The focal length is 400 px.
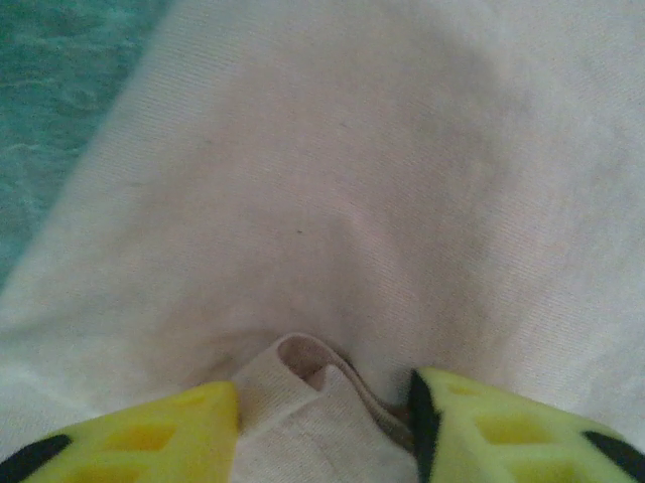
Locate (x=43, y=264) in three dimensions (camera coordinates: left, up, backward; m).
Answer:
(0.073, -0.006, -0.105)

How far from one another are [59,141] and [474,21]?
98 millimetres

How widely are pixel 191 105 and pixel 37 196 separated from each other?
0.159ft

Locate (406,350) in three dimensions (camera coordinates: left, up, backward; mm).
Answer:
(-22, -27, -99)

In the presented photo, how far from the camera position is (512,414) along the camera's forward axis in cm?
7.1

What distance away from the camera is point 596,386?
0.316 feet

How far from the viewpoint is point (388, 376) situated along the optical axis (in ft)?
0.33

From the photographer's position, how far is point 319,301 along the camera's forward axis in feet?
0.33

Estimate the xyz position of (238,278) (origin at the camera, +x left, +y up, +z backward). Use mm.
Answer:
(20, -9, -100)

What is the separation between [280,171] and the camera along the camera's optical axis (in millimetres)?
91

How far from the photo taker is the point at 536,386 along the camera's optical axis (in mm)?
99

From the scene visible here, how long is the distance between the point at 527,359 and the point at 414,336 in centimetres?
2.9

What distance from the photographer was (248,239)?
9.6cm

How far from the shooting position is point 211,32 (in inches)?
3.34

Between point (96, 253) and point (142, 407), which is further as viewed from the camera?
point (96, 253)

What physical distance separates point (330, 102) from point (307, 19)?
0.056 feet

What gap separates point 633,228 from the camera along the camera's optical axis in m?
0.09

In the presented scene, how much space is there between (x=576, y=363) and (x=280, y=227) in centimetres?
7.9

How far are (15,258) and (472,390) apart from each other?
11.9cm
